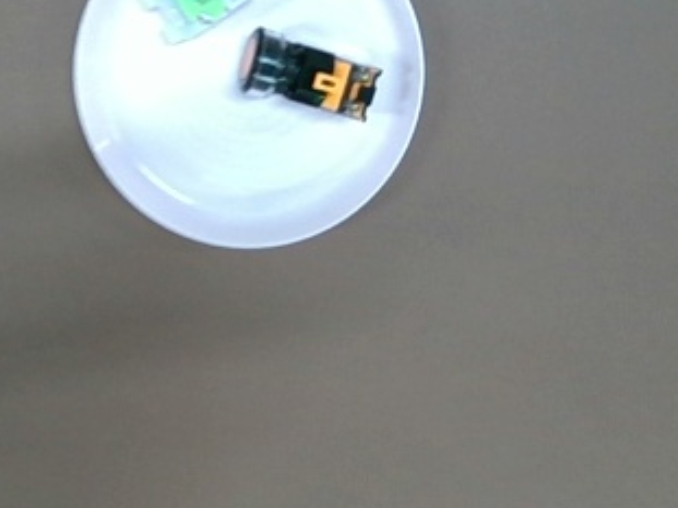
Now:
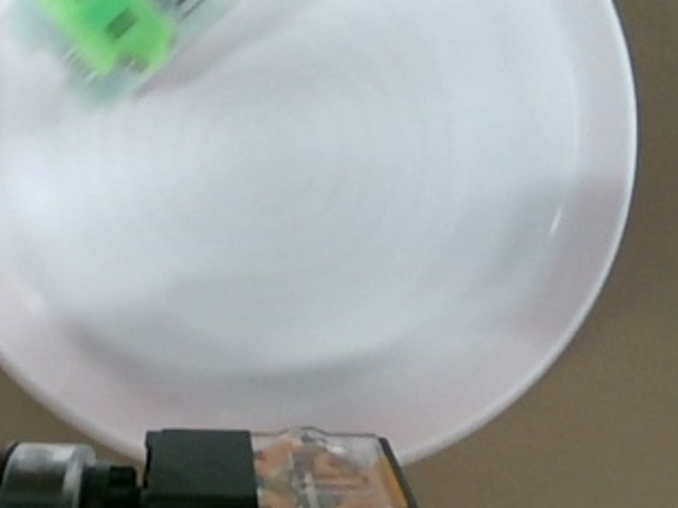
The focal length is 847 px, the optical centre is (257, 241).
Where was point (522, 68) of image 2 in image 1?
[376, 48]
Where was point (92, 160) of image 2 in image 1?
[164, 69]
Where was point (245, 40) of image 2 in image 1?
[250, 18]
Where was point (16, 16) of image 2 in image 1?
out of view
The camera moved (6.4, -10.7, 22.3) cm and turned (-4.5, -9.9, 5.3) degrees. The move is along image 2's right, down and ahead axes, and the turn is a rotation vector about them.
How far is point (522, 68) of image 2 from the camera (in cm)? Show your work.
In image 1: (376, 48)
Lens distortion: small
With the camera's turn undone = (376, 48) rotated by (4.5, 9.9, -5.3) degrees = (512, -51)
Shift in y = -51 - 68 = -119 px
Pixels from centre = -51 - 241 = -292 px
Depth = (focal length * move down - pixels from centre * move ahead) / shift = (847 * (-10.7) - (-292) * 22.3) / (-119) = (-9062.9 - (-6511.6)) / (-119) = -2551.3 / (-119) = 21.4 cm
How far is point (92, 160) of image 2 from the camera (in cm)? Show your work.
In image 1: (164, 69)
Lens distortion: small
With the camera's turn undone = (164, 69) rotated by (4.5, 9.9, -5.3) degrees = (291, 2)
Shift in x = 291 - 92 = 199 px
Pixels from centre = 291 - 257 = 34 px
Depth = (focal length * move right - pixels from centre * move ahead) / shift = (847 * 6.4 - 34 * 22.3) / 199 = (5420.8 - 758.2) / 199 = 4662.6 / 199 = 23.4 cm
